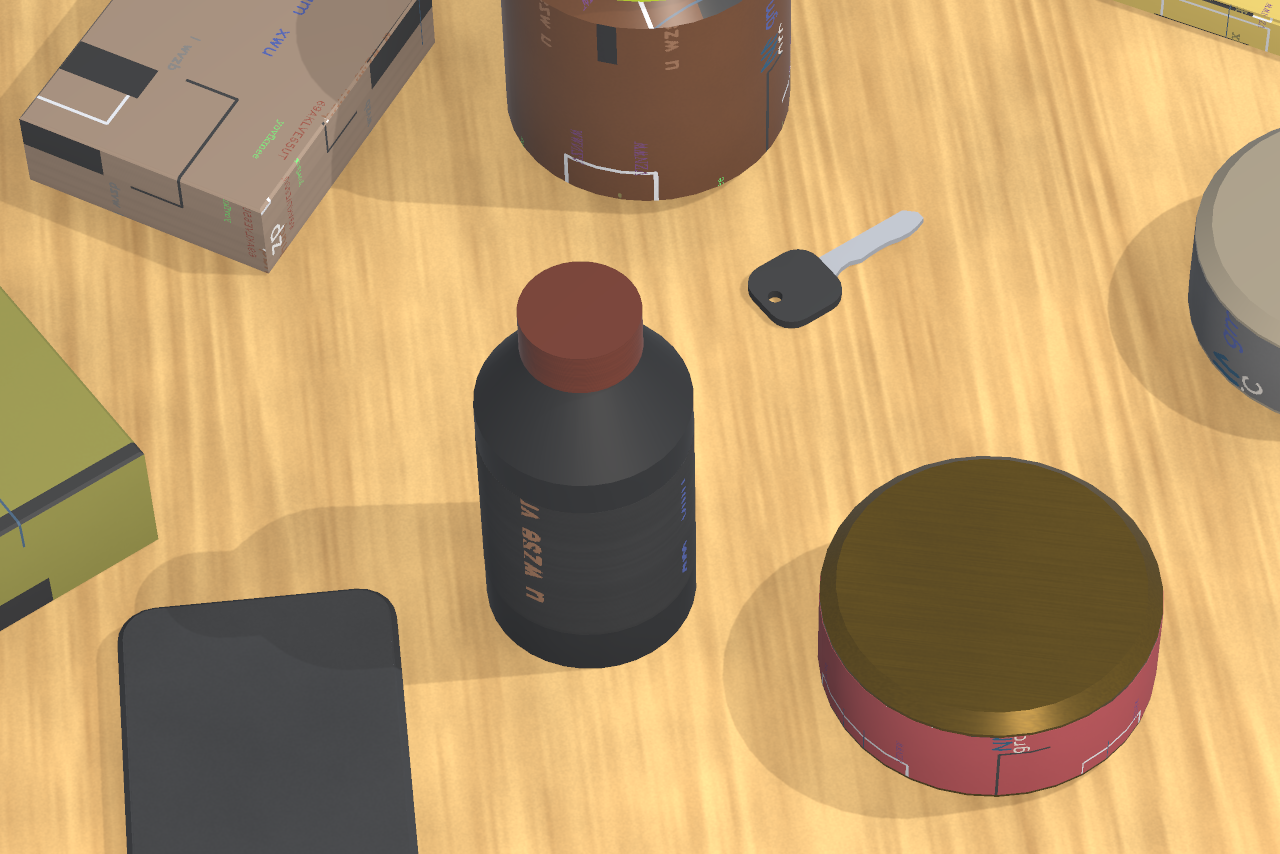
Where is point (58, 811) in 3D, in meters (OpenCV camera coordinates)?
(-0.144, 0.095, 1.188)

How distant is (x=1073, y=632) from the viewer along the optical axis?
1173 mm

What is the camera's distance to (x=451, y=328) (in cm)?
128.0

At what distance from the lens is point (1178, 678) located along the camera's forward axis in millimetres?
1207

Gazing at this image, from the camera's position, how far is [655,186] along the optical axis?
129.3 centimetres

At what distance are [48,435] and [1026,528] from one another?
0.247 metres

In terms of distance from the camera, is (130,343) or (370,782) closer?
(370,782)

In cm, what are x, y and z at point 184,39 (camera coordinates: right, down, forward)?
(-12.4, -10.6, 130.9)

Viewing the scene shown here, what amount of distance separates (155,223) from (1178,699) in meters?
0.309

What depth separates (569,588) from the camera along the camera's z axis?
3.886 feet

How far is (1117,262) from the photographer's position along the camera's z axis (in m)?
1.289

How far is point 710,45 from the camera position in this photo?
4.115 ft

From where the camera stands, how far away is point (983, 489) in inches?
47.25

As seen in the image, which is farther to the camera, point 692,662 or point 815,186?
point 815,186

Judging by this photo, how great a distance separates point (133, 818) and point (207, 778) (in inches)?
0.83

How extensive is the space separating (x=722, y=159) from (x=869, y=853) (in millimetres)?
214

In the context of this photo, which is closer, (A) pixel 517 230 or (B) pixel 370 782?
(B) pixel 370 782
